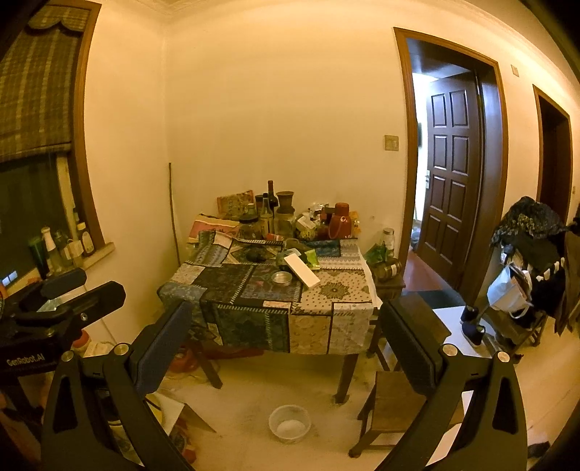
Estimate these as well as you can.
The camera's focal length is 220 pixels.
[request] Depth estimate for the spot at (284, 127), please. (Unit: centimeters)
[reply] 108.4 cm
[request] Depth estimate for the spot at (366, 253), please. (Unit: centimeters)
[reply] 116.9 cm
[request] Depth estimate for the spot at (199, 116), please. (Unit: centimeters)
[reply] 110.9 cm
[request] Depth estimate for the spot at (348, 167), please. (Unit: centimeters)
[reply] 111.9 cm
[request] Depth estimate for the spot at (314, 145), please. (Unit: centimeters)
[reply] 110.3 cm
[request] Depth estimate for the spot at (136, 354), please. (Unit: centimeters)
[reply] 6.1 cm
